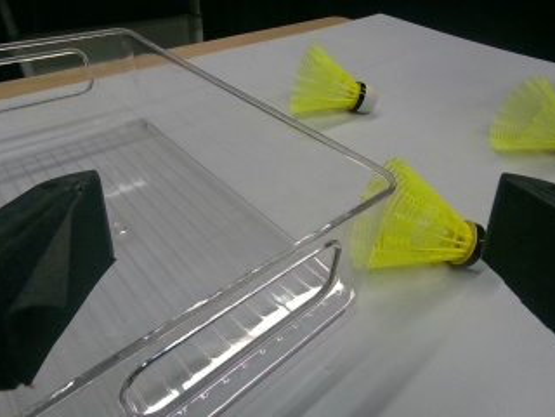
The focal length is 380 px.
Operator: If I'm looking through this camera, how far away is the spot at pixel (x=463, y=256)?
A: 0.21 meters B: 0.04 meters C: 0.10 meters D: 0.02 meters
Robot: A
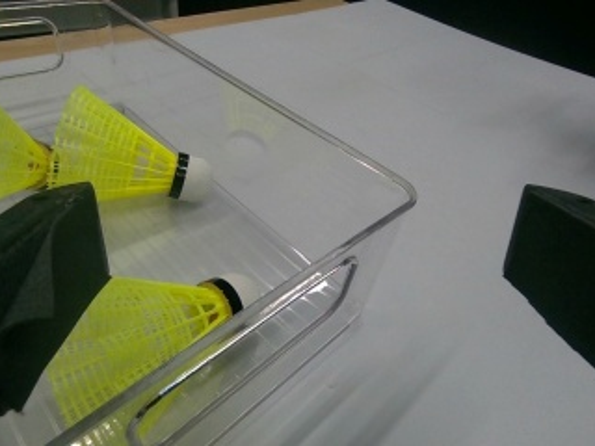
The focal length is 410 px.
Operator: If I'm looking through this camera, how far away is the spot at pixel (x=313, y=99)?
A: 0.38 meters B: 0.18 meters C: 0.79 meters D: 1.66 meters
Robot: A
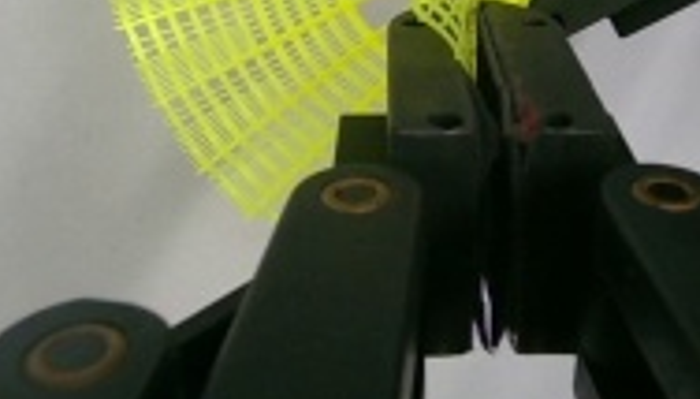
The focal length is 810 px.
Operator: If I'm looking through this camera, how far away is the spot at pixel (x=128, y=292)?
A: 0.17 meters B: 0.30 meters C: 0.51 meters
Robot: A
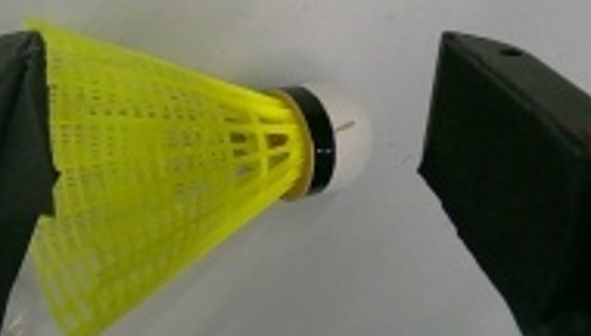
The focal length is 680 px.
Operator: If I'm looking through this camera, how far away is the spot at pixel (x=489, y=318)?
A: 0.21 meters B: 0.40 meters
Robot: A
